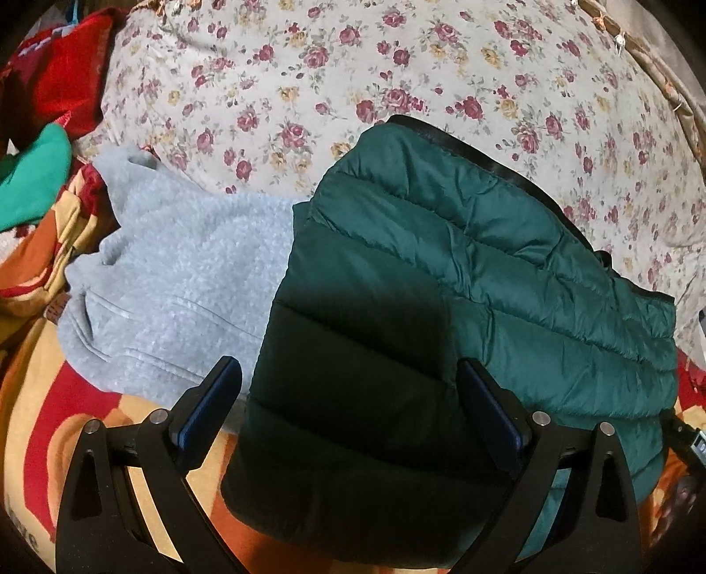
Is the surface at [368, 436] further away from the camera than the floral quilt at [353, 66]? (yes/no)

No

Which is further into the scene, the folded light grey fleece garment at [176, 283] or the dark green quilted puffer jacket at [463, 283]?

The folded light grey fleece garment

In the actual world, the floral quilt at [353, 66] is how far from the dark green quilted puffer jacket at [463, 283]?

256 mm

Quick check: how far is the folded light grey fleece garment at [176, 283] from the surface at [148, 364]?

64 mm

